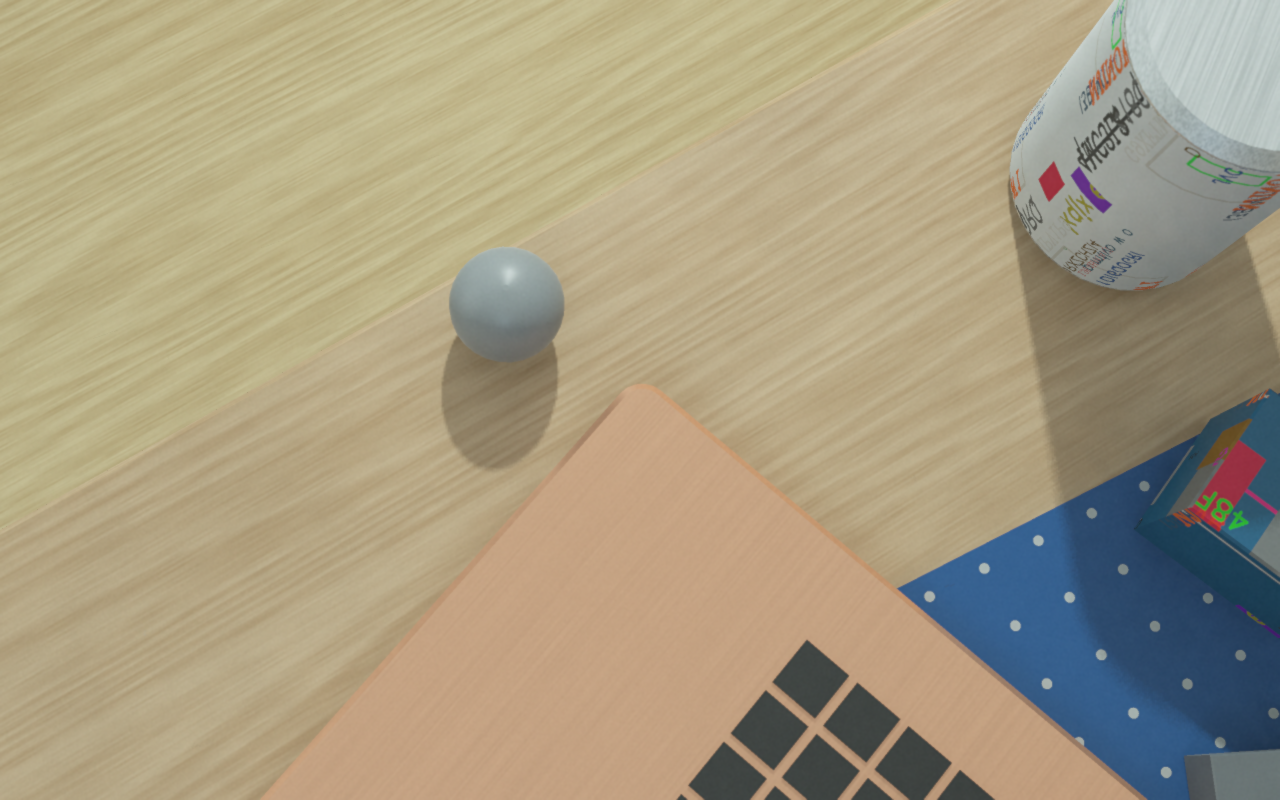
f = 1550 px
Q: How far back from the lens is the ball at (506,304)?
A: 448 mm
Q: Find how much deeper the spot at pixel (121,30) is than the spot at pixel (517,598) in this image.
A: 864 mm
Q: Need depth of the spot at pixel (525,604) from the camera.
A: 449 mm
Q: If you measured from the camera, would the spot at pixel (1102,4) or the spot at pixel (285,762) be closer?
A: the spot at pixel (285,762)
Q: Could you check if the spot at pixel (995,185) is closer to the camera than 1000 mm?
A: yes
